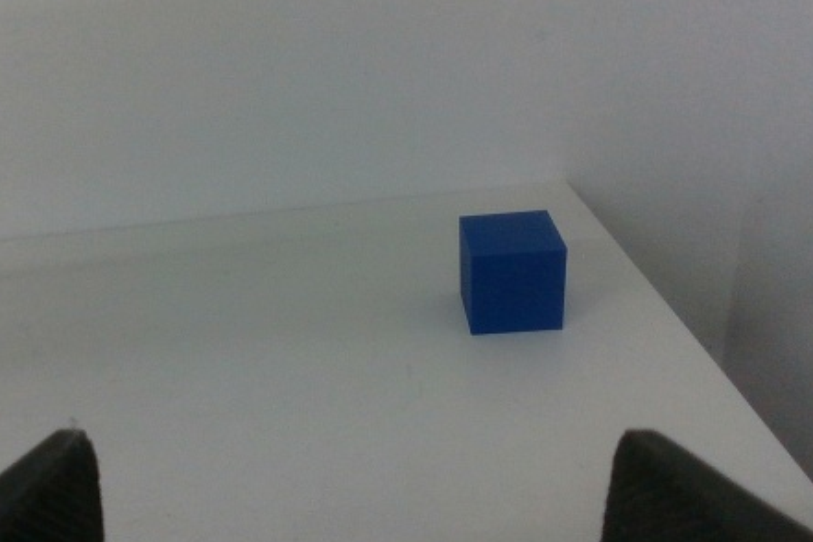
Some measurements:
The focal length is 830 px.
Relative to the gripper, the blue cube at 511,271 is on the right.
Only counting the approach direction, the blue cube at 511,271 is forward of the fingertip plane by 31.8 cm.
